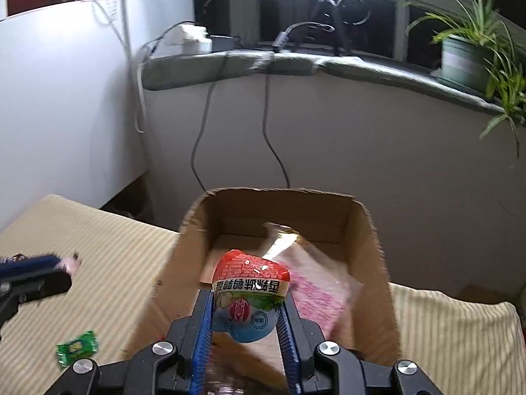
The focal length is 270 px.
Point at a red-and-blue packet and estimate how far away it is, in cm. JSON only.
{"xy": [250, 293], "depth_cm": 10.7}
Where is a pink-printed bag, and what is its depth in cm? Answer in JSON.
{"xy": [320, 299], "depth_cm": 18.3}
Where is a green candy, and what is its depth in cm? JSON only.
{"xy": [77, 347], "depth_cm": 20.3}
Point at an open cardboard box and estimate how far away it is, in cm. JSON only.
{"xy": [378, 269], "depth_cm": 19.6}
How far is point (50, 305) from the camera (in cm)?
24.3
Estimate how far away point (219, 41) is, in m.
0.483
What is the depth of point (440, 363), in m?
0.172
